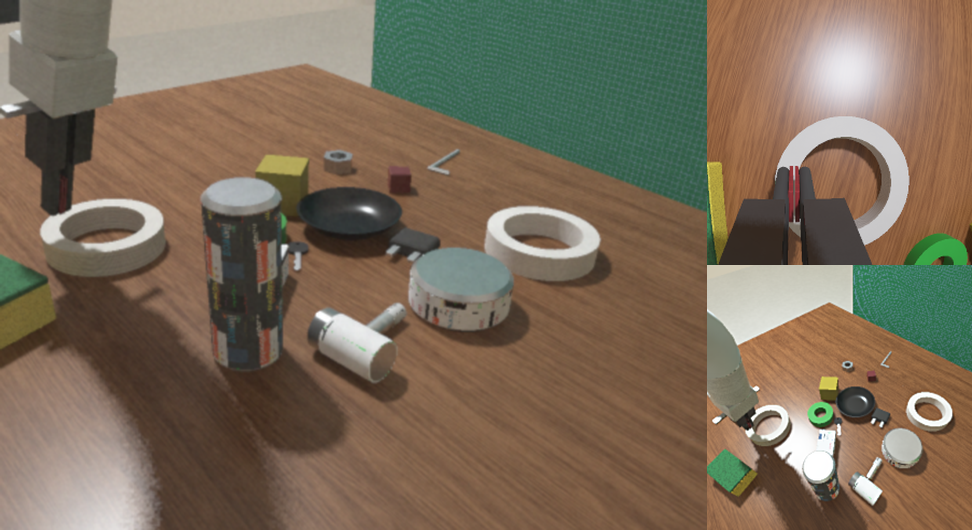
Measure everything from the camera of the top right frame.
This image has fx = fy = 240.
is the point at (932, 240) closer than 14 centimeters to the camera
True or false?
False
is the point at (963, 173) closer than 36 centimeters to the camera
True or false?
True
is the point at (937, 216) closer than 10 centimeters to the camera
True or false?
False
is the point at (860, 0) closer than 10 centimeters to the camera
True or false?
False
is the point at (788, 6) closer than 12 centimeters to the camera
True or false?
False
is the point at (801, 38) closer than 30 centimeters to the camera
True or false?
True
